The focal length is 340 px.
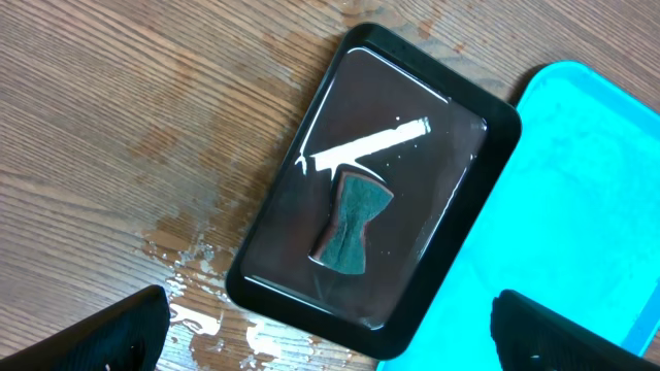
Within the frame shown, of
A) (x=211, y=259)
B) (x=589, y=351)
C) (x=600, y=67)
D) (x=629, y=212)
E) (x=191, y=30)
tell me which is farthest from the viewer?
(x=629, y=212)

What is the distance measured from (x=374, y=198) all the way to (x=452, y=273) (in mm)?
135

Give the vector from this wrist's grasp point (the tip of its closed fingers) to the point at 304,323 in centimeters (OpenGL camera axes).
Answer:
(-2.5, -9.7, -22.5)

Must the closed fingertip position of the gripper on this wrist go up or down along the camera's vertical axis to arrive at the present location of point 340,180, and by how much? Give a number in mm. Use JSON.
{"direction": "up", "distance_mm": 39}

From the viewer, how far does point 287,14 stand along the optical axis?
0.304 m

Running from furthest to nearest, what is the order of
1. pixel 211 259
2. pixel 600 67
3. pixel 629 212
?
pixel 629 212, pixel 600 67, pixel 211 259

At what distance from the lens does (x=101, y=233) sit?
1.002 ft

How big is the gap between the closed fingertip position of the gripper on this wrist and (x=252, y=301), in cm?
23.6

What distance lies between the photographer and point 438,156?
0.341 metres

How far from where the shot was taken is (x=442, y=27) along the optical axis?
0.327 metres

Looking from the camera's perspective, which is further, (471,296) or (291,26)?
(471,296)

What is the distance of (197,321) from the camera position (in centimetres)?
33.0

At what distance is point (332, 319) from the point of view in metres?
0.343

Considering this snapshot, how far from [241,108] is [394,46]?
0.485 ft

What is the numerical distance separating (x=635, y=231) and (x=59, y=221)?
61.0cm

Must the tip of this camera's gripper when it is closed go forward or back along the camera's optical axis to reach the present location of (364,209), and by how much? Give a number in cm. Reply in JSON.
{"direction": "forward", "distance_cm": 21.6}

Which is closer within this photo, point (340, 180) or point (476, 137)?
point (340, 180)

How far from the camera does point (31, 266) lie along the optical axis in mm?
300

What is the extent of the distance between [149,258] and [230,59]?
0.658 ft

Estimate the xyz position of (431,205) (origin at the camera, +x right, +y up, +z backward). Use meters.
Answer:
(0.104, -0.020, -0.348)

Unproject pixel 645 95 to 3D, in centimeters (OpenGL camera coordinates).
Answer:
(35.1, 10.2, -37.1)

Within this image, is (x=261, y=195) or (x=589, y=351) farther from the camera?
(x=261, y=195)

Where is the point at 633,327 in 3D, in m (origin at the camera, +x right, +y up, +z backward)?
(0.371, -0.173, -0.407)

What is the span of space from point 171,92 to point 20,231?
18.3 centimetres

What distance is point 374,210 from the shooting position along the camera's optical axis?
0.313 m

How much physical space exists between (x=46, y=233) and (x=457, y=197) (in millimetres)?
391

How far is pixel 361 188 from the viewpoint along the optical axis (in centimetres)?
30.6
